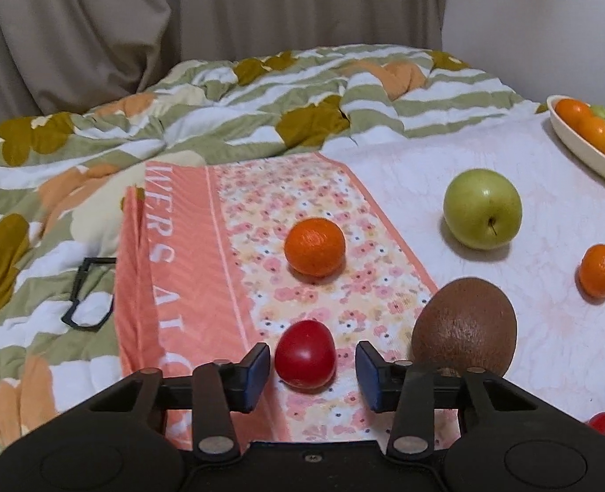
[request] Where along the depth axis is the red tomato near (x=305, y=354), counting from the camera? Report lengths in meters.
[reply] 0.144
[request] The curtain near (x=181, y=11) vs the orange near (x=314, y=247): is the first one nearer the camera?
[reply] no
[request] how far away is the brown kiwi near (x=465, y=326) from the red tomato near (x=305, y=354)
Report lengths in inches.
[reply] 2.9
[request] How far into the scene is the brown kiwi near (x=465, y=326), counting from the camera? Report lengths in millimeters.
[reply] 130
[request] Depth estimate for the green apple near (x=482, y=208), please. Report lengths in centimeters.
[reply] 17.5
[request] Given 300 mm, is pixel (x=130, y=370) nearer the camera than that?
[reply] yes
